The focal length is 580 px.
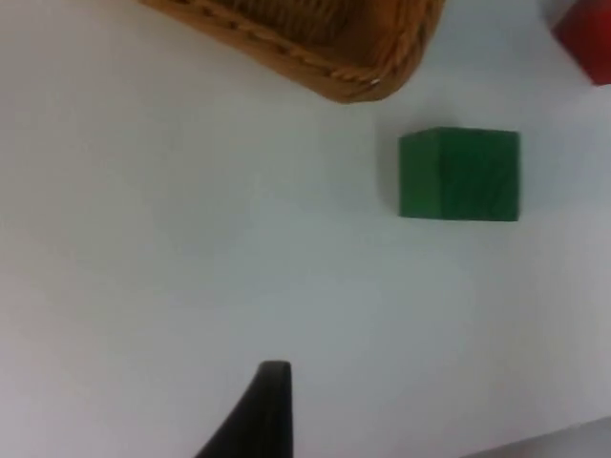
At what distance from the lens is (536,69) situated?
1.219 feet

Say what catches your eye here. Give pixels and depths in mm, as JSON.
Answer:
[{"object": "red cube", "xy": [587, 32], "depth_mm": 350}, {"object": "green cube", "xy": [460, 174], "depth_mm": 305}]

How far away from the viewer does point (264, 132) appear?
32.5cm

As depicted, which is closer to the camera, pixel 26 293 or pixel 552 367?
pixel 26 293

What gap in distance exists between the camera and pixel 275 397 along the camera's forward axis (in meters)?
0.096

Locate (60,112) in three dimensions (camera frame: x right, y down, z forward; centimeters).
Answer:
(-12.5, -6.4, 29.6)

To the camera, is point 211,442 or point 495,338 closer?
point 211,442

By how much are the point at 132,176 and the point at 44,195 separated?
0.141 feet

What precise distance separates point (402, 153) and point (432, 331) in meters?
0.109

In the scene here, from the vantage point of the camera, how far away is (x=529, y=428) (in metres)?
0.377

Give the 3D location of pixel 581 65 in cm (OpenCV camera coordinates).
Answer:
(17.3, -11.1, 37.7)

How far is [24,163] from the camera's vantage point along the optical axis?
0.293 meters

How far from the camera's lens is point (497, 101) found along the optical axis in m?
0.365

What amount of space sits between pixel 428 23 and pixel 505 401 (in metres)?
0.234

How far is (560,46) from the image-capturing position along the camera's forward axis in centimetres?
37.6

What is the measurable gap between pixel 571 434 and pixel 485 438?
65 millimetres

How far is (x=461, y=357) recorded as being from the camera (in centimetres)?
36.2

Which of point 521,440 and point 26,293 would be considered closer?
point 26,293
